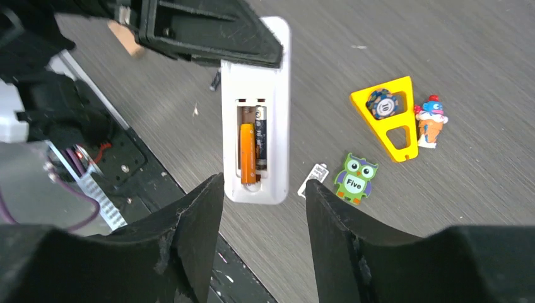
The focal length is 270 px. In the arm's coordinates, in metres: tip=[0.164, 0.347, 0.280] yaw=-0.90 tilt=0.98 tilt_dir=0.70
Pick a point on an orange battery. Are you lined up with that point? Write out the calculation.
Orange battery: pixel (248, 159)
Going straight down, the gripper lands at: (267, 182)
Gap right in the image ≈ -0.013 m
Gap up in the image ≈ 0.017 m
Image right, in the arm's axes = (cos(yaw), sin(yaw)) = (cos(-0.90), sin(-0.90)) = (0.622, -0.783)
Image up, in the arm's axes = (-sin(yaw), cos(yaw)) = (0.783, 0.622)
Move = gap right · image right + gap up · image up = -0.013 · (0.622, -0.783) + 0.017 · (0.783, 0.622) = (0.005, 0.021) m
Target = tip + move = (0.164, 0.347) + (0.005, 0.021) = (0.169, 0.368) m
Length of the move = √(0.005² + 0.021²) = 0.022 m
Lined up (within 0.02 m)? 0.022 ≥ 0.02, so no
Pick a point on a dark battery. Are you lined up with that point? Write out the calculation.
Dark battery: pixel (260, 121)
Going straight down, the gripper lands at: (267, 182)
Gap right in the image ≈ -0.004 m
Gap up in the image ≈ 0.043 m
Image right, in the arm's axes = (cos(yaw), sin(yaw)) = (cos(-0.90), sin(-0.90)) = (0.622, -0.783)
Image up, in the arm's axes = (-sin(yaw), cos(yaw)) = (0.783, 0.622)
Move = gap right · image right + gap up · image up = -0.004 · (0.622, -0.783) + 0.043 · (0.783, 0.622) = (0.031, 0.030) m
Target = tip + move = (0.164, 0.347) + (0.031, 0.030) = (0.195, 0.377) m
Length of the move = √(0.031² + 0.030²) = 0.043 m
Lined up (within 0.02 m)? 0.043 ≥ 0.02, so no
